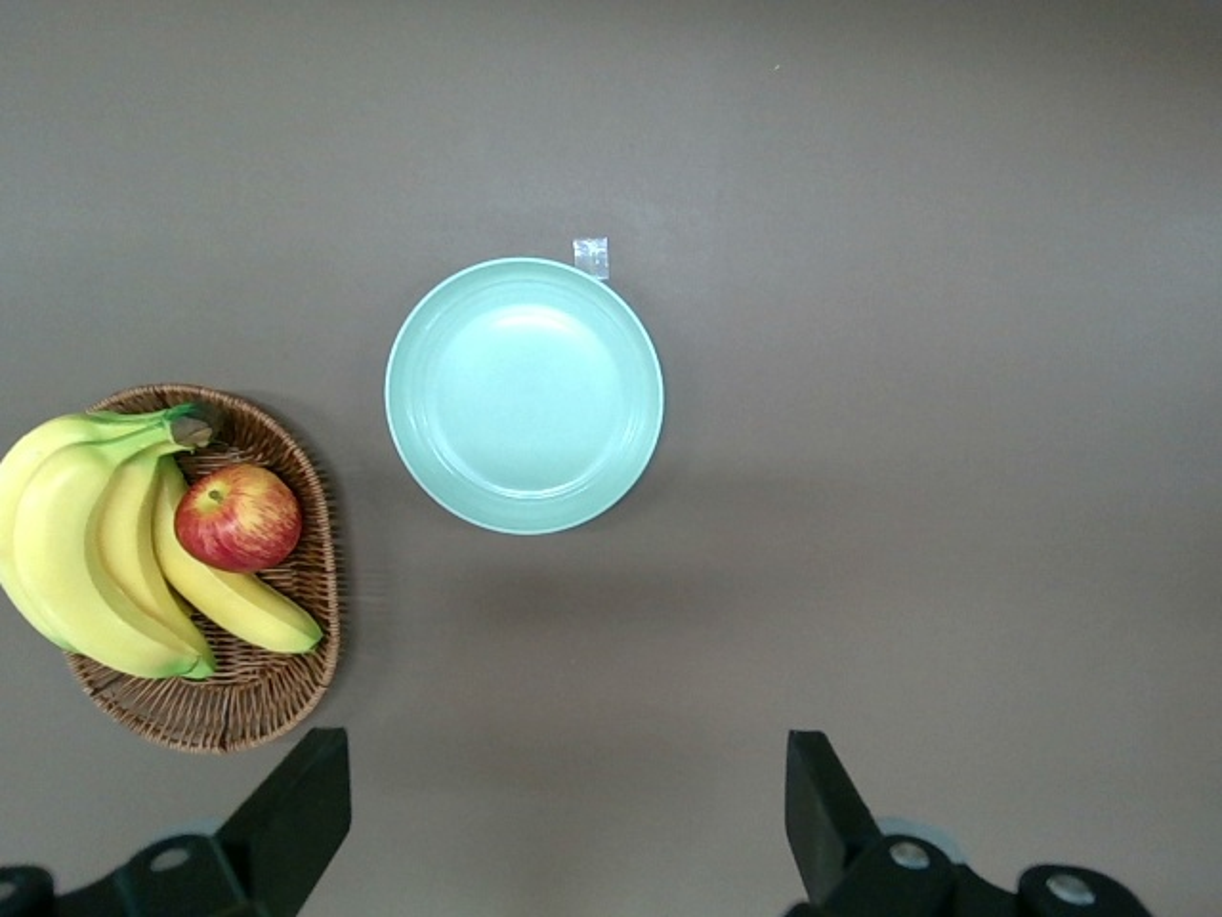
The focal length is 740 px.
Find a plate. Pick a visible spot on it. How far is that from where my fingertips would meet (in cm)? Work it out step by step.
Where the fingertips would meet: at (570, 746), depth: about 16.4 cm
Plate: at (526, 396), depth: about 54.9 cm
Ahead = object depth - fingertip depth = 54.9 - 16.4 = 38.5 cm
Right of the fingertips: about -5.7 cm
Down from the fingertips: about -11.4 cm
Straight-line distance = sqrt(ahead^2 + right^2 + down^2) = sqrt(38.5^2 + (-5.7)^2 + (-11.4)^2) = 40.6 cm
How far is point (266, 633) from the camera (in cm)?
53.4
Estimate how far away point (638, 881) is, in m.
0.627
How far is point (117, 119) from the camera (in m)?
0.520
